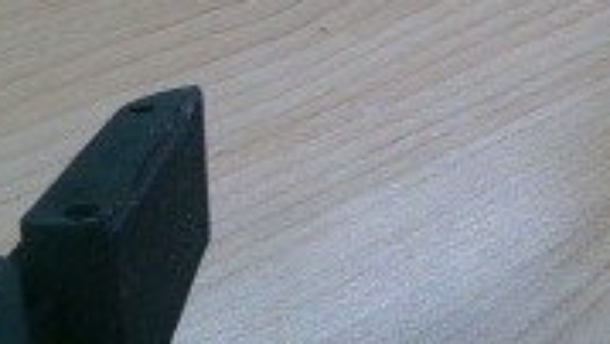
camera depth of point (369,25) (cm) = 19
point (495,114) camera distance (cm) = 17
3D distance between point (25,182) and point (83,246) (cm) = 11
